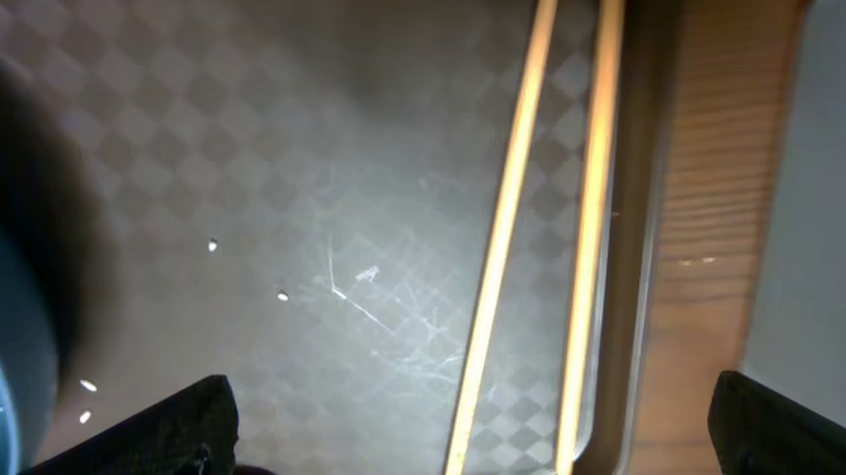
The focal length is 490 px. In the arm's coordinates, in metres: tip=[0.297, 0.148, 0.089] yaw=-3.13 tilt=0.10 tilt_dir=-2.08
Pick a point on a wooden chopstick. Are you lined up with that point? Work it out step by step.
Wooden chopstick: pixel (524, 118)
Where the gripper would land: (449, 242)
Gap right in the image: about 0.026 m
Gap up in the image: about 0.048 m
Image right, in the arm's axes = (cos(yaw), sin(yaw)) = (cos(-3.13), sin(-3.13)) = (-1.000, -0.012)
Image up, in the arm's axes = (-sin(yaw), cos(yaw)) = (0.012, -1.000)
Move = gap right * image right + gap up * image up = 0.026 * (-1.000, -0.012) + 0.048 * (0.012, -1.000) = (-0.025, -0.048) m
Target = tip + move = (0.297, 0.148) + (-0.025, -0.048) = (0.272, 0.100) m
Distance to move = sqrt((-0.025)^2 + (-0.048)^2) = 0.054 m
Lined up (within 0.02 m)? 0.054 >= 0.02, so no
